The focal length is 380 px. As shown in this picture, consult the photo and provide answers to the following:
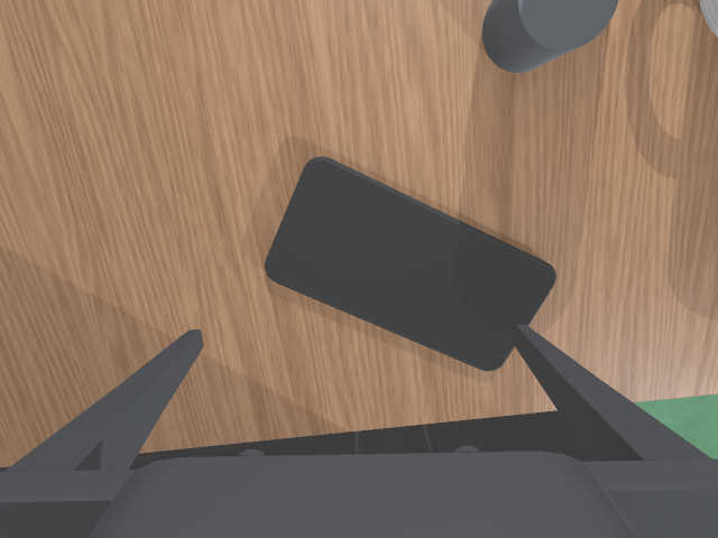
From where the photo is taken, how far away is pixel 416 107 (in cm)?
19.9

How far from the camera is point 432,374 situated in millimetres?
244

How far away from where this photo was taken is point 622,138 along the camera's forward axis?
0.205 meters

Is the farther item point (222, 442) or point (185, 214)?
point (222, 442)

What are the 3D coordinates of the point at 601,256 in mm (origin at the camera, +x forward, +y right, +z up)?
(223, 141, 7)

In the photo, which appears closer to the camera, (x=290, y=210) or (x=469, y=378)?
(x=290, y=210)

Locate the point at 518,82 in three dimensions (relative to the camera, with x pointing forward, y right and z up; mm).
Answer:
(196, 82, 96)

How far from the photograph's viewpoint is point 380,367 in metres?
0.241

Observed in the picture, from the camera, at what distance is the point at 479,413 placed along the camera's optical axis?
25.2 cm

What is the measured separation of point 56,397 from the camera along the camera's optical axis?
24.4 cm

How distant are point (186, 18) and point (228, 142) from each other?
59 millimetres

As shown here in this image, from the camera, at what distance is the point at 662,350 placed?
0.241m

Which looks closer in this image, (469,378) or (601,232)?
(601,232)

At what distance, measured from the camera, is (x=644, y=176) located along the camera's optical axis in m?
0.210

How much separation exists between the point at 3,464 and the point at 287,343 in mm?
214

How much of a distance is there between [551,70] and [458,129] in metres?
0.054

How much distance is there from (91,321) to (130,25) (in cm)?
16.4
